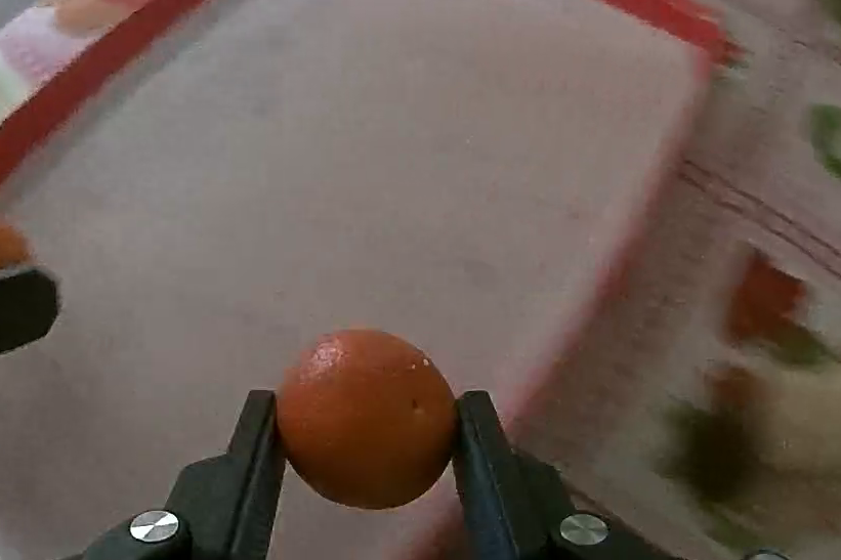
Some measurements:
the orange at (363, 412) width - 3.2 centimetres.
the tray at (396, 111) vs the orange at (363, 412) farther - The tray.
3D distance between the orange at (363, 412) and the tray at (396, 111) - 14.2 centimetres.
